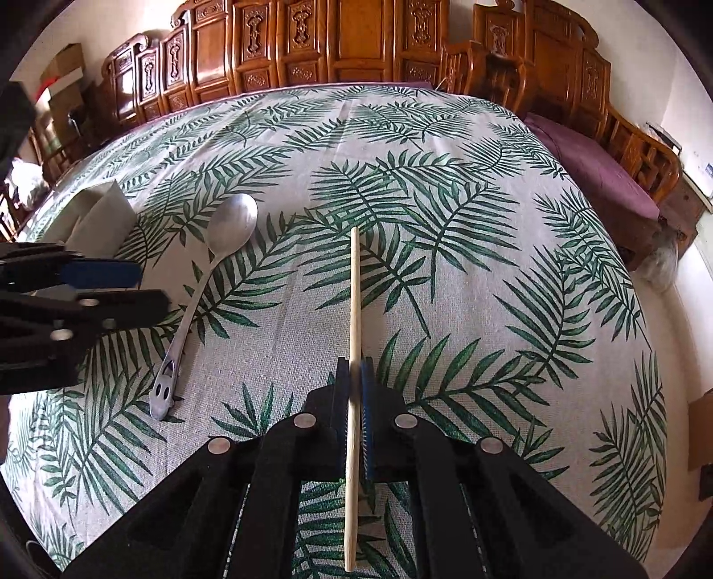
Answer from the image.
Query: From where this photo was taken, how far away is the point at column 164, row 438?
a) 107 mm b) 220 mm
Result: a
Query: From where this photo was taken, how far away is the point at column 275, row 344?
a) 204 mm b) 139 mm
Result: b
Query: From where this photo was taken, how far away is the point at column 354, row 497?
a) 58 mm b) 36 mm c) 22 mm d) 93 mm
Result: d
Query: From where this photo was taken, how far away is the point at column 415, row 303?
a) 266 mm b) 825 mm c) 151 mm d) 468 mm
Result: c
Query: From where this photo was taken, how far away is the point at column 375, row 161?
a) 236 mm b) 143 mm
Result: a
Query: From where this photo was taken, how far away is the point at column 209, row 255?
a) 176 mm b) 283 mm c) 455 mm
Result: a
